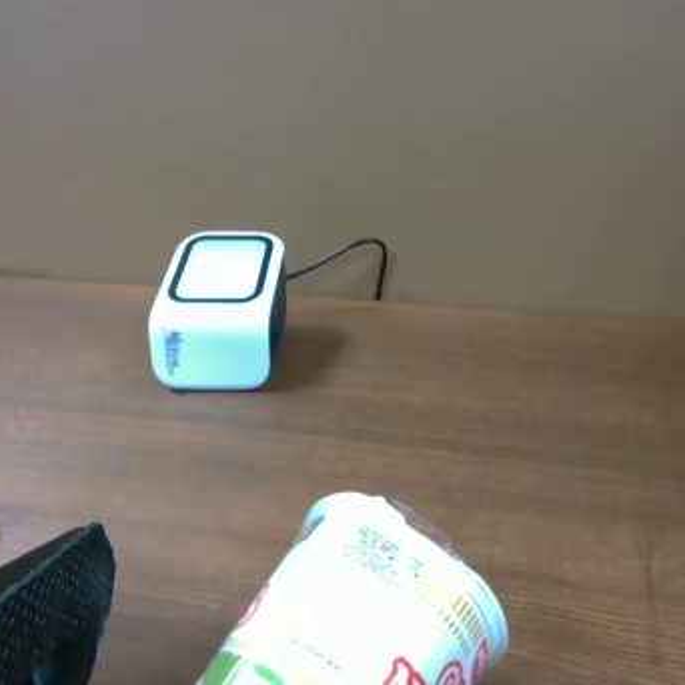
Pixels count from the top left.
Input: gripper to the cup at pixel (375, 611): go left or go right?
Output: Going by the photo, left.
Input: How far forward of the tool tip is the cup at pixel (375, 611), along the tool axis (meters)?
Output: About 0.085 meters, forward only.
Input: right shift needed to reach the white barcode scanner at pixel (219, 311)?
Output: No
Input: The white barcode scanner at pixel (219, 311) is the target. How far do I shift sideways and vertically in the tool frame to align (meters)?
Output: Shift 0.154 meters to the left and 0.121 meters down.
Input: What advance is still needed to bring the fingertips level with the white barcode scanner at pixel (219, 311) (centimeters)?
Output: Still 36.8 centimeters.
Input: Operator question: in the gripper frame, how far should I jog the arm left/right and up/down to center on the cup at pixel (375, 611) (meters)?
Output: To line the gripper up with the cup at pixel (375, 611) in its own frame, it should move 0.017 meters to the left and 0.107 meters down.
